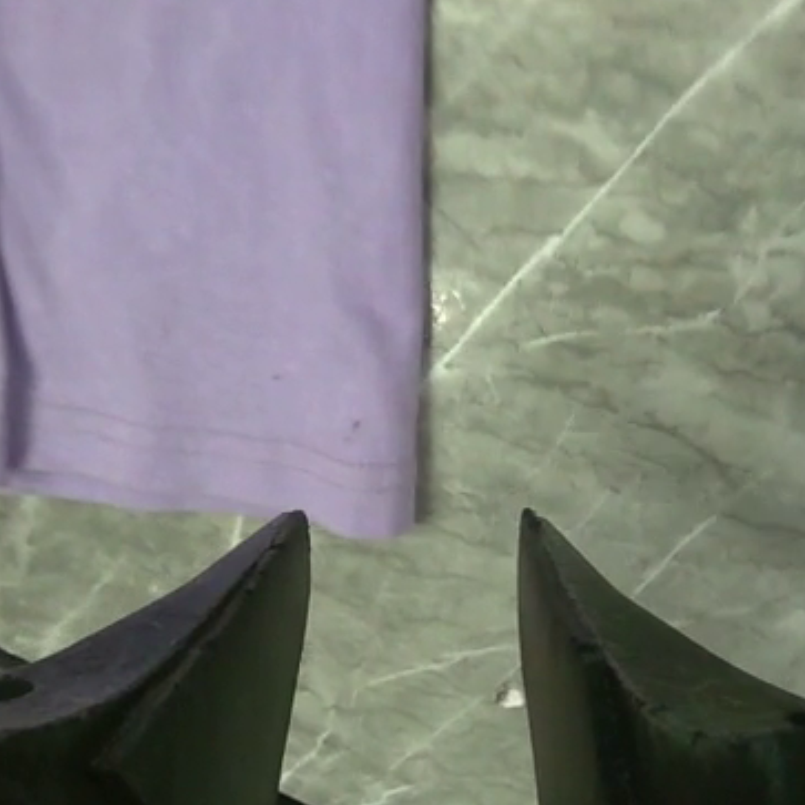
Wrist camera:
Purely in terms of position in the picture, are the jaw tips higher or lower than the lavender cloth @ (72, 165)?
lower
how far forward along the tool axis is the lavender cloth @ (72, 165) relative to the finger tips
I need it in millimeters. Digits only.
118
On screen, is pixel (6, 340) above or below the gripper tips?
above
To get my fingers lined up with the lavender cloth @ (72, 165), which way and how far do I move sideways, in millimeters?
left by 93
